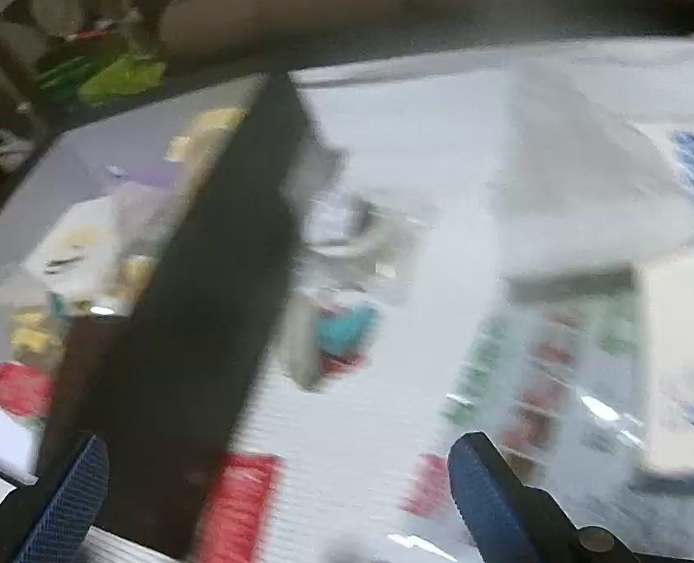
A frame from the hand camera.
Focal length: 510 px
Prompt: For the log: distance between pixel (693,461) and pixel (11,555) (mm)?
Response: 223

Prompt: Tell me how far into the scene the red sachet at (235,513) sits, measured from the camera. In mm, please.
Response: 250

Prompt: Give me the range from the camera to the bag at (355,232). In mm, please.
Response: 319

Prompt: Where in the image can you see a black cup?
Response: no black cup in this image

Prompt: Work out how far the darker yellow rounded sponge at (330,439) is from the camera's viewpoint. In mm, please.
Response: no darker yellow rounded sponge visible

